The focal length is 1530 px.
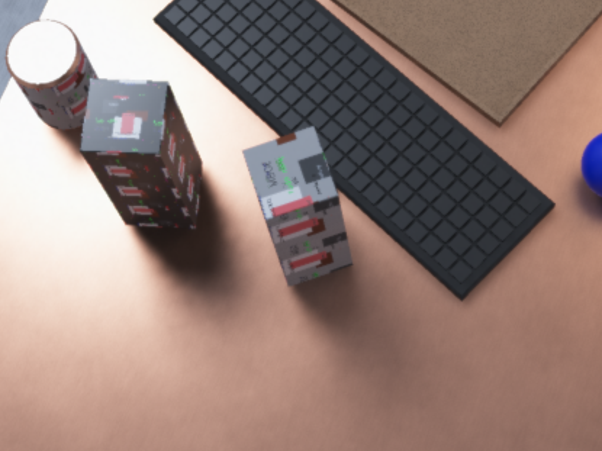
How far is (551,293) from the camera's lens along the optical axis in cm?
144.2

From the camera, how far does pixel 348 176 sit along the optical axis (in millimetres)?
1482

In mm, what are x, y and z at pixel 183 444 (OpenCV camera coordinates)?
(-109, 204, 1428)

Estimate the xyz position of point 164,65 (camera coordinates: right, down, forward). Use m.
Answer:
(-0.140, -0.164, 1.559)

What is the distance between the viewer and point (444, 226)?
1.456 metres

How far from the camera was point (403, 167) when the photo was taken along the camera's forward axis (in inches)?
58.24

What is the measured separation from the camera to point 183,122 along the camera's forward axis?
1410 mm

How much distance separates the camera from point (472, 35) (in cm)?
153.4

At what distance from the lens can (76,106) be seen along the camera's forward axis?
1.501 metres

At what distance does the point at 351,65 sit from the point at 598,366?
379 mm

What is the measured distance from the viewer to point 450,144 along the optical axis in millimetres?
1483

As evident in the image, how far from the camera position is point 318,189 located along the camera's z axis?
128.9cm

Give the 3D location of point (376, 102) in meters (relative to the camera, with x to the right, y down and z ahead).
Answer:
(0.075, -0.122, 1.508)
